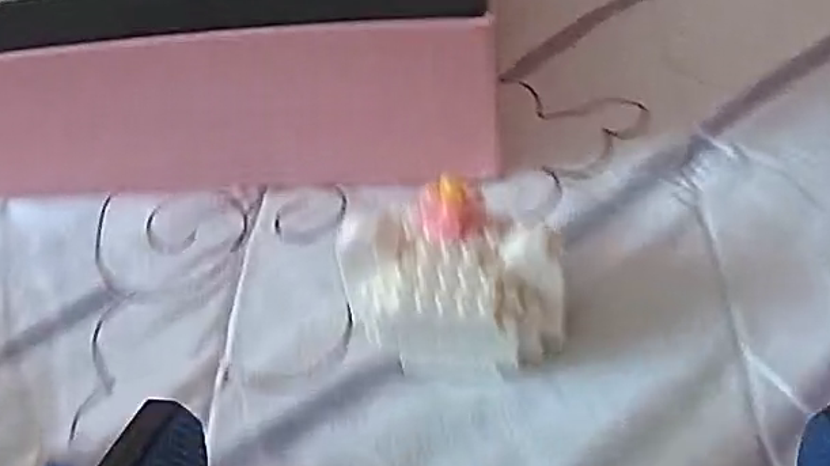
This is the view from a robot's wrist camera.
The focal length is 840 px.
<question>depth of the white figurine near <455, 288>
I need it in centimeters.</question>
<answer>About 15.3 centimeters.</answer>
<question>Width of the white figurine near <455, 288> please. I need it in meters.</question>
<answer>About 0.042 meters.</answer>
